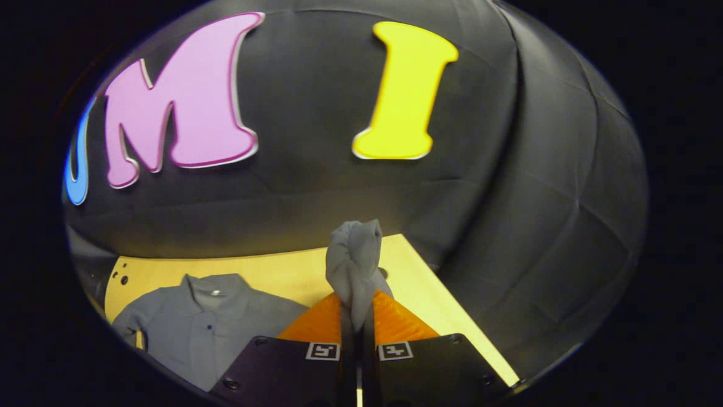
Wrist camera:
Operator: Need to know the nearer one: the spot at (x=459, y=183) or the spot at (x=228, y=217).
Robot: spot at (x=228, y=217)
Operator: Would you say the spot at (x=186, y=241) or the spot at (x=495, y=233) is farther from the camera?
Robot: spot at (x=495, y=233)
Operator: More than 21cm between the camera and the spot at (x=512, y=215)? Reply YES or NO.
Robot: YES
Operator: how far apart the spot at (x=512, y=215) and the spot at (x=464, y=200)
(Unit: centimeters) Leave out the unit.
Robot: 16.0
